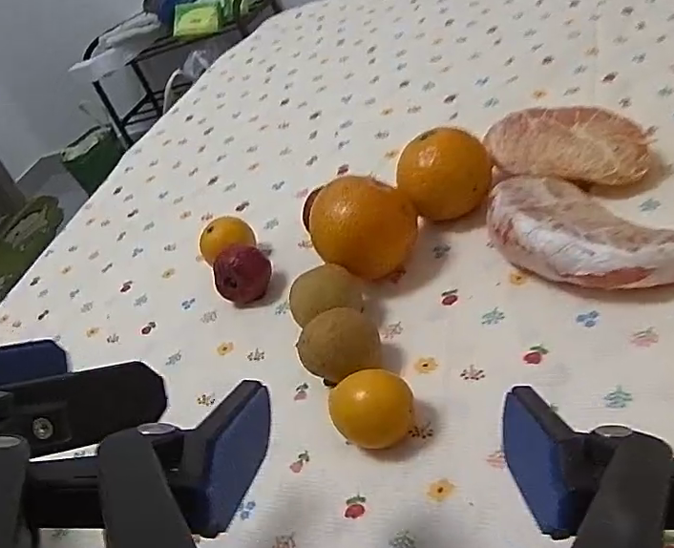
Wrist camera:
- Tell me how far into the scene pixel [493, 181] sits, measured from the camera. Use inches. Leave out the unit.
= 11.4
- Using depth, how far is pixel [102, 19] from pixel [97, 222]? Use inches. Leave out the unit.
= 81.6
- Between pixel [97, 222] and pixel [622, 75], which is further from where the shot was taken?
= pixel [97, 222]
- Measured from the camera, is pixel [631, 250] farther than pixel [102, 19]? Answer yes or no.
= No
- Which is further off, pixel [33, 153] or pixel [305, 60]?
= pixel [33, 153]
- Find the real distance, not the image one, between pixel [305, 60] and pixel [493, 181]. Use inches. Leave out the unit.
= 10.5
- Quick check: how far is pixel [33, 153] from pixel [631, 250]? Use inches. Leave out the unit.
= 115.8
